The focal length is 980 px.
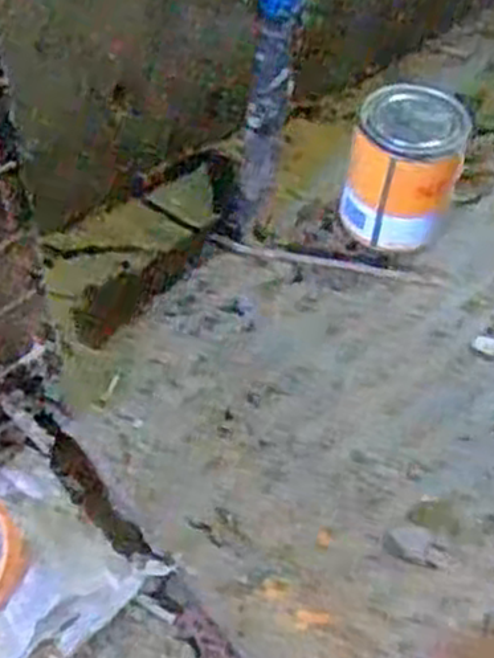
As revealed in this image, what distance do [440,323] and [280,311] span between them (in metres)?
0.119

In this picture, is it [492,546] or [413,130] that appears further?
[413,130]

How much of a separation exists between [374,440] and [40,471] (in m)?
0.233

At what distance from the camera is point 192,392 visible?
2.326 ft

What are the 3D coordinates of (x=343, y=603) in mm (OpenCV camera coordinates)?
(60, 172, 630)

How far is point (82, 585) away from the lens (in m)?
0.638

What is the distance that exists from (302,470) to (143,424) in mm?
115

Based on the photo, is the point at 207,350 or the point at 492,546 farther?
the point at 207,350

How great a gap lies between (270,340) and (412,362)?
0.105 m

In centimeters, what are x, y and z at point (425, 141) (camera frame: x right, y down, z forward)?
(12.9, -13.7, 72.1)

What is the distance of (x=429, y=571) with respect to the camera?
0.641 metres

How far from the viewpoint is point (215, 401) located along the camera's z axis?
0.709m

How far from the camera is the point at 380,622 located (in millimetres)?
625

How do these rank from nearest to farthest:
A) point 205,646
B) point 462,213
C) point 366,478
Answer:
point 205,646, point 366,478, point 462,213

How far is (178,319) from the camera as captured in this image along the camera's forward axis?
2.414 ft

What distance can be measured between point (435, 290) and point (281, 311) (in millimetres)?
118

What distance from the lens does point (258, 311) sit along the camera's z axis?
0.750m

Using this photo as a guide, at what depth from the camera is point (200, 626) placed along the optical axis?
0.623m

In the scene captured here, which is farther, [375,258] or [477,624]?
[375,258]

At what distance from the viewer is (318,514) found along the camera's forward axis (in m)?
0.659

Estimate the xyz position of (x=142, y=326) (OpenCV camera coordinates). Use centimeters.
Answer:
(-7.8, -0.2, 72.8)

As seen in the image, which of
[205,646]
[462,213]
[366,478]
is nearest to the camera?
[205,646]

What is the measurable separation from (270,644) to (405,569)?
9.8 centimetres
